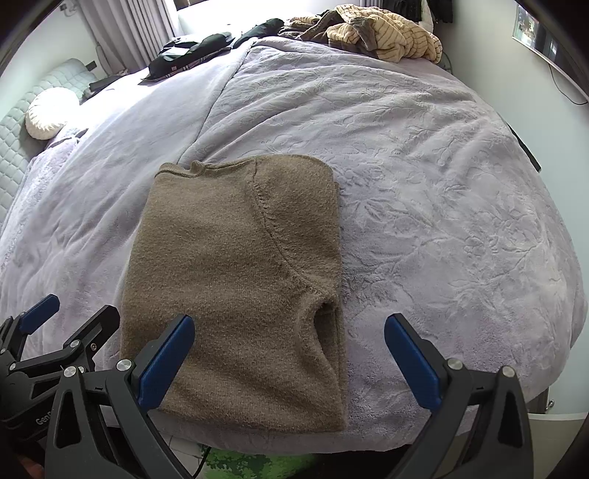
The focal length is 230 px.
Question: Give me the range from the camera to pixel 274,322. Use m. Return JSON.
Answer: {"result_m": 0.161}

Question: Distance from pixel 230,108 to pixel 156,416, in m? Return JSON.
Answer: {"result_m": 0.500}

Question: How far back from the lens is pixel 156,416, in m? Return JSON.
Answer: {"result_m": 0.148}

